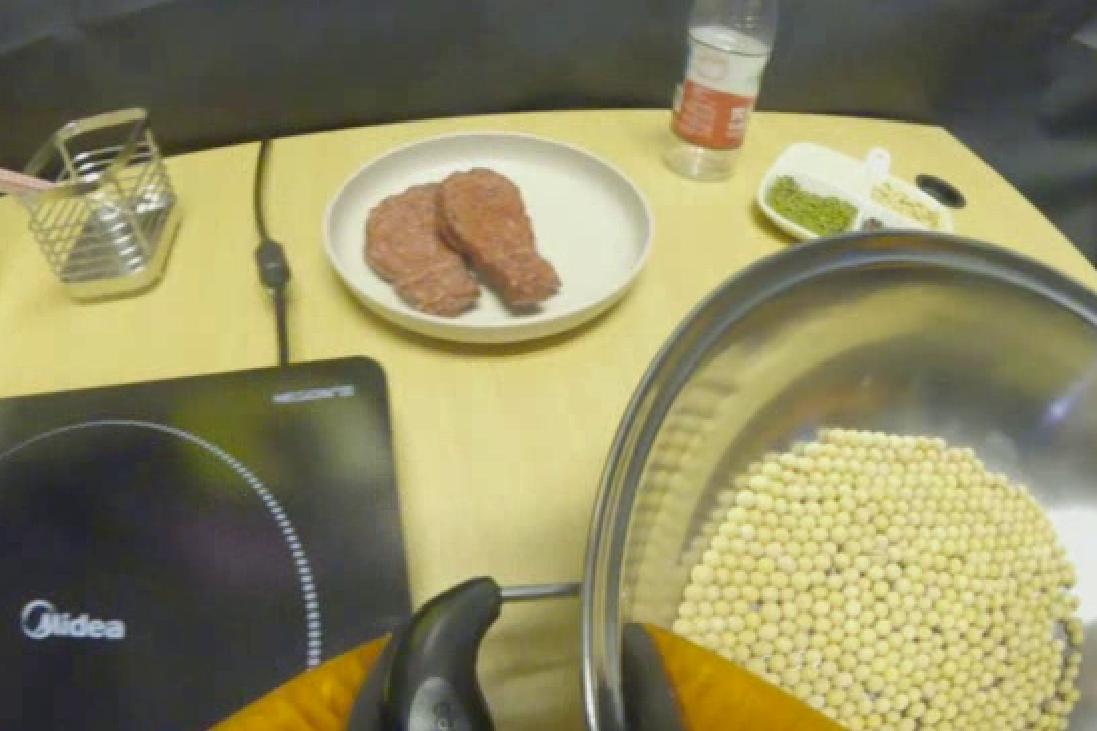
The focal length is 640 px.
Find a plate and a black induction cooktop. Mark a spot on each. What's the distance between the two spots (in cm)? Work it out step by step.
Plate: pixel (579, 195), depth ≈ 43.7 cm
Black induction cooktop: pixel (143, 553), depth ≈ 21.6 cm
Difference across the image ≈ 29.4 cm
Depth difference = 43.7 - 21.6 = 22.1 cm
Distance = sqrt(difference across the image^2 + depth difference^2) = sqrt(29.4^2 + 22.1^2) = 36.8 cm
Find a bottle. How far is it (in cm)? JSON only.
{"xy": [732, 11], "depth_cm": 36.8}
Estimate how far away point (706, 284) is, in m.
0.397
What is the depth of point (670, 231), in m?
0.431
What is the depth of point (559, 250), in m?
0.406
